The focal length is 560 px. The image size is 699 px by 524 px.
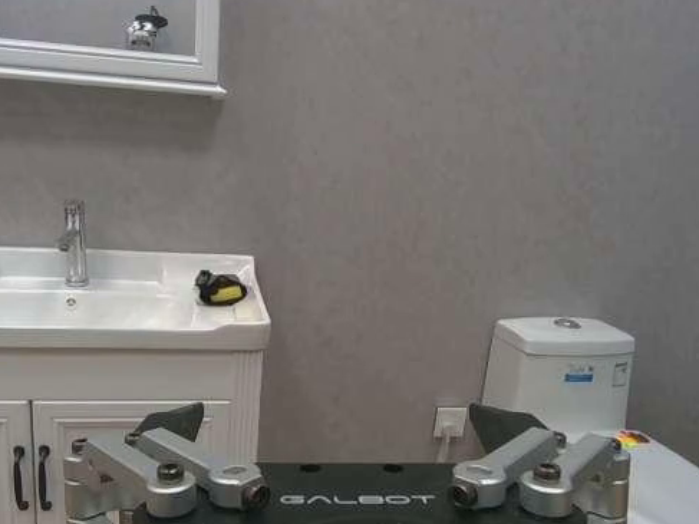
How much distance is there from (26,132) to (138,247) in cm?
35.1

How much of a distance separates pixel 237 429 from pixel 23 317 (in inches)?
22.25

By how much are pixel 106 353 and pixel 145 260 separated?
0.45m

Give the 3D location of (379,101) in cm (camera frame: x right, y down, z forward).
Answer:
(7.2, -39.4, 139.9)

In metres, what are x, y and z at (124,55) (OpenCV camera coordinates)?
(-0.463, -0.425, 1.133)

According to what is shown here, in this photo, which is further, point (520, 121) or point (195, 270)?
point (520, 121)

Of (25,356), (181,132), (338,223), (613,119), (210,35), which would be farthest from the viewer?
(613,119)

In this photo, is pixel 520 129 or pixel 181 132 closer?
pixel 181 132

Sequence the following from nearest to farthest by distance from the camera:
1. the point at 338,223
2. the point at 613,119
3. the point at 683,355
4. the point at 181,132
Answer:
the point at 181,132 < the point at 338,223 < the point at 613,119 < the point at 683,355

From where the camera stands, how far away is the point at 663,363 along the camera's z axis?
1764 mm

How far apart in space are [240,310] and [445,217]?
645 millimetres

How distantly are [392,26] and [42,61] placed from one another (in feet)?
2.58

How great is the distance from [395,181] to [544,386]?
2.129ft

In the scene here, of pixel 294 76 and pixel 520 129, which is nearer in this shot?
pixel 294 76

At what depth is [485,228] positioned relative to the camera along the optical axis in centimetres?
153.5

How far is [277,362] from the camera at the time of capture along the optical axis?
1461 millimetres

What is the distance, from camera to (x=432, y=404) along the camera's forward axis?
1.60m

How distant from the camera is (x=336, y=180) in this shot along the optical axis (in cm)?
141.1

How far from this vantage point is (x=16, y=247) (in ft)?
4.11

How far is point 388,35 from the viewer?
1375 millimetres

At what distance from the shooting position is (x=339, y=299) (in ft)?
4.83

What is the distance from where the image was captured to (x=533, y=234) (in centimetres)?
157.1

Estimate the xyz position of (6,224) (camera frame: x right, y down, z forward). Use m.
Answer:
(-0.792, -0.087, 1.239)
